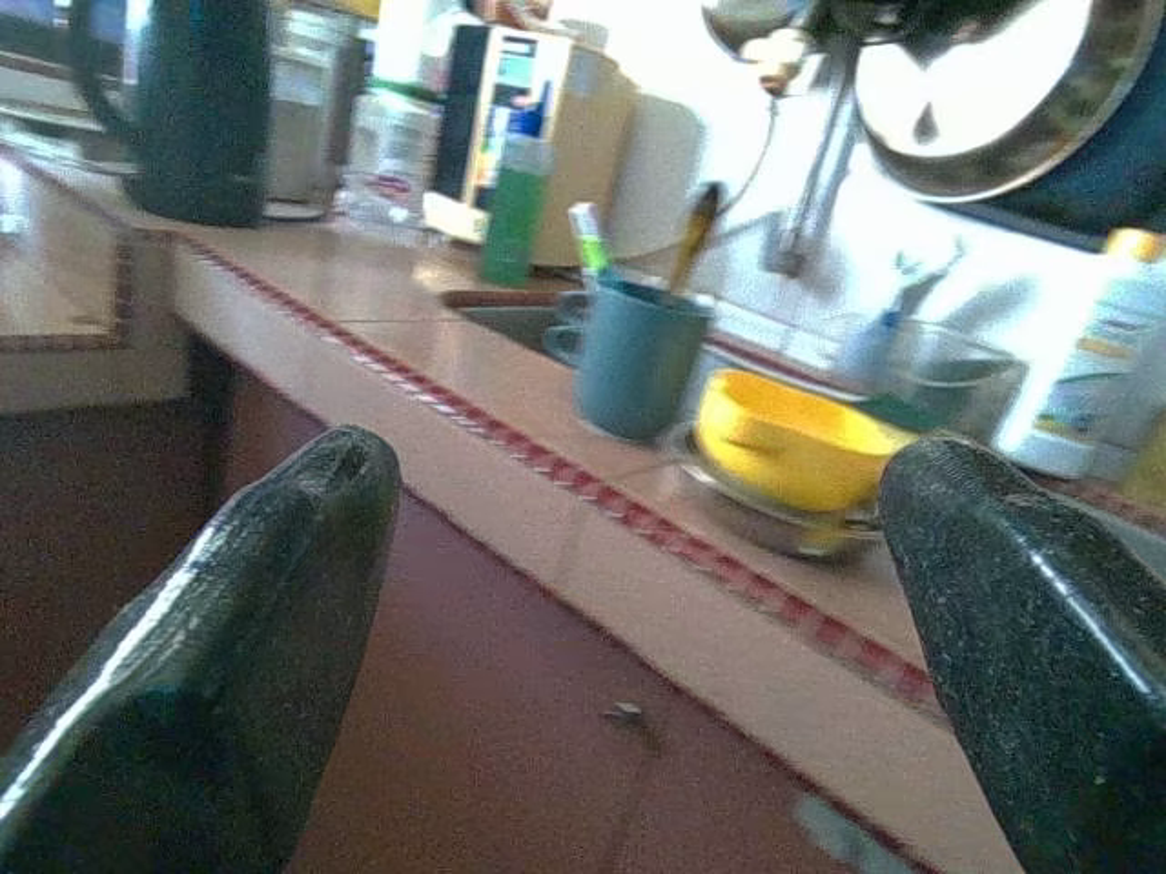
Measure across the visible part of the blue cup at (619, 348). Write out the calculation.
Actual span ≈ 10.5 cm
Opposite edges: (594, 423), (642, 285)
Span in the image = √((642 - 594)² + (423 - 285)²) = 146 px
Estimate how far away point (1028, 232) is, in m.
0.750
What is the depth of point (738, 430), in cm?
37.2
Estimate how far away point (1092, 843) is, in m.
0.063
